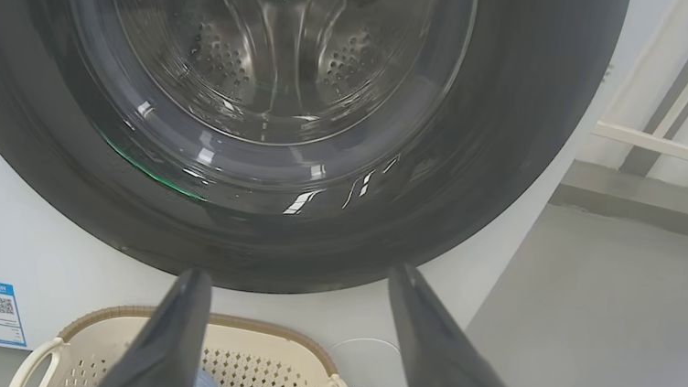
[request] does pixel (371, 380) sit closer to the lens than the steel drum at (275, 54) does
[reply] no
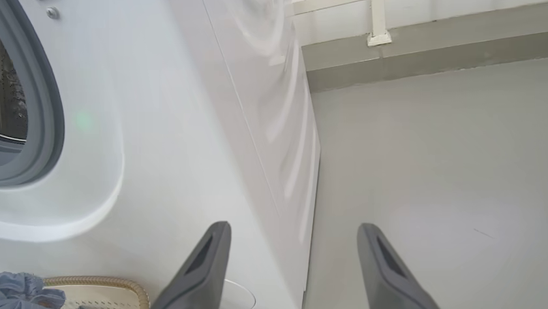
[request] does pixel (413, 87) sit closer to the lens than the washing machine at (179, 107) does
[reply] no
